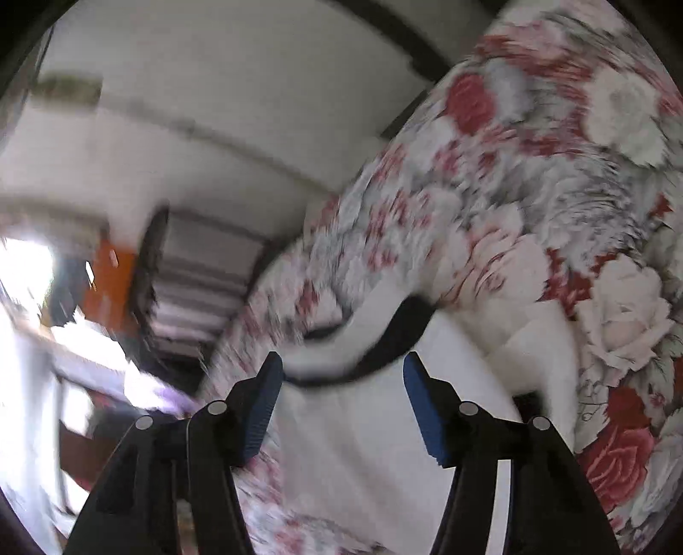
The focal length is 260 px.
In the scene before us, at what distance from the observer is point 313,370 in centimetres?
32.6

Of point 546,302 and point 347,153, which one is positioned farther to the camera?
point 347,153

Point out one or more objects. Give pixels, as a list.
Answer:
- bright window (26, 273)

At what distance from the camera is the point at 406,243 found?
235 mm

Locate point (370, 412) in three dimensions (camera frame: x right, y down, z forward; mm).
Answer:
(30, 120, 236)

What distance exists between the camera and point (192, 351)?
116.7 cm

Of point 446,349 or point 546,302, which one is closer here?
point 546,302

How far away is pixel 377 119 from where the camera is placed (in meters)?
0.614

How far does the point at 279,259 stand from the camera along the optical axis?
481mm

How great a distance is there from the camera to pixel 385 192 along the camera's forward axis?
258 millimetres

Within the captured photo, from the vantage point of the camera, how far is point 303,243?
0.425 metres

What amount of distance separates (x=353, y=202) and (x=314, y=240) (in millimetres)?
106

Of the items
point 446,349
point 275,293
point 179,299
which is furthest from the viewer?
point 179,299

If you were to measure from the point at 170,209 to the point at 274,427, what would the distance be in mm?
782

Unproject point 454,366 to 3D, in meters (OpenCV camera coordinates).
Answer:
(0.083, 0.056, 0.171)

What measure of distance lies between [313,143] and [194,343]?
1.083m

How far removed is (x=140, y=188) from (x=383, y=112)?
2.690 feet

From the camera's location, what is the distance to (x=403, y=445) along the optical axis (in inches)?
7.59
